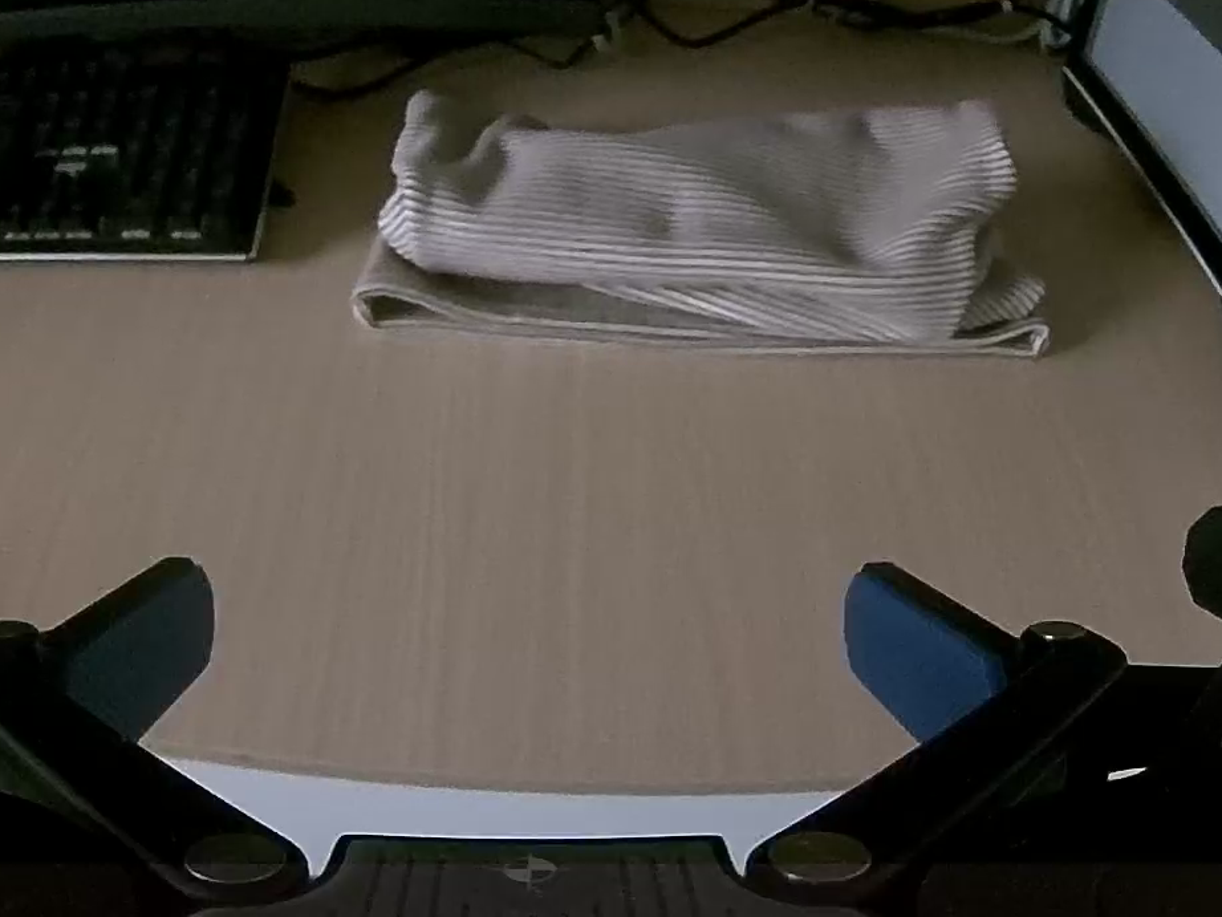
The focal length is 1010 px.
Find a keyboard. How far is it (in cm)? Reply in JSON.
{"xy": [82, 155], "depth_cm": 48.9}
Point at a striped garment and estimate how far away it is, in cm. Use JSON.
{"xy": [827, 227], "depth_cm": 41.8}
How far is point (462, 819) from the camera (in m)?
0.30
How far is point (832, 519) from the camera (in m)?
0.37
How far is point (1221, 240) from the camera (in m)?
0.45
